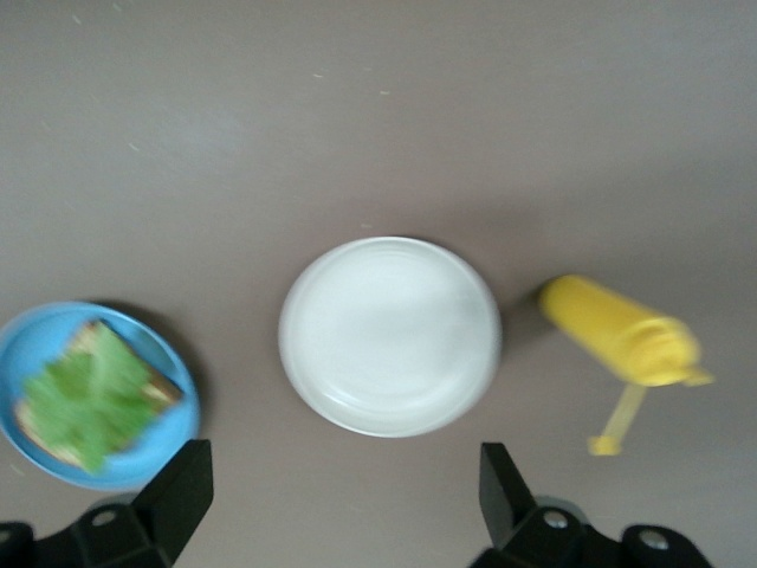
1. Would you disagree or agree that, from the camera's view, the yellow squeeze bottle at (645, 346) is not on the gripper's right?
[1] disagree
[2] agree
1
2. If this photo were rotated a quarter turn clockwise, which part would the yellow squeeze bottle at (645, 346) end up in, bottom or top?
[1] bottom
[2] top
1
